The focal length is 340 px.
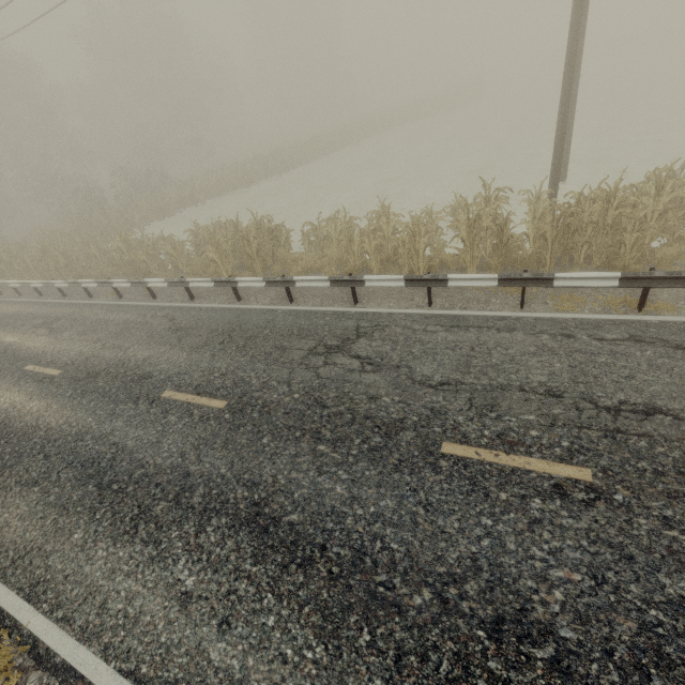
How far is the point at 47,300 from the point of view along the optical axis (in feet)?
49.1

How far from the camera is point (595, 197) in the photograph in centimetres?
714

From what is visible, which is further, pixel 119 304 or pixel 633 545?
pixel 119 304

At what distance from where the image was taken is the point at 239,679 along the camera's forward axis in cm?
343

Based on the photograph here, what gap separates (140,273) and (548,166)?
19981 millimetres

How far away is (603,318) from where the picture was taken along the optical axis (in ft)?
21.1

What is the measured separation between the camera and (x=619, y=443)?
437 cm

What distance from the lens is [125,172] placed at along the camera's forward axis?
3036 cm

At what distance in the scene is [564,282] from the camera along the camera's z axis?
6543 mm

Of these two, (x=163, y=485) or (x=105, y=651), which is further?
(x=163, y=485)

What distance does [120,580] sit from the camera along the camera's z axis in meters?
4.46

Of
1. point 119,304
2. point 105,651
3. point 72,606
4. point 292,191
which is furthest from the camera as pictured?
point 292,191

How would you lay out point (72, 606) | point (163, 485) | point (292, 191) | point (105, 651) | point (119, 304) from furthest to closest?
point (292, 191) → point (119, 304) → point (163, 485) → point (72, 606) → point (105, 651)

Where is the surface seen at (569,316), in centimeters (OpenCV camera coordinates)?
(444, -51, 668)

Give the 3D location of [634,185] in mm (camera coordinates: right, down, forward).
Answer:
(6912, -3716, 8117)

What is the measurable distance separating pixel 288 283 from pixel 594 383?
706cm

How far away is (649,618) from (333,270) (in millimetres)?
9126

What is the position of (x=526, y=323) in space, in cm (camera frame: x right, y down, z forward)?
(362, -37, 675)

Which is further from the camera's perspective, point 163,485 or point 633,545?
point 163,485

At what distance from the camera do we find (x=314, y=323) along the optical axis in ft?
27.7
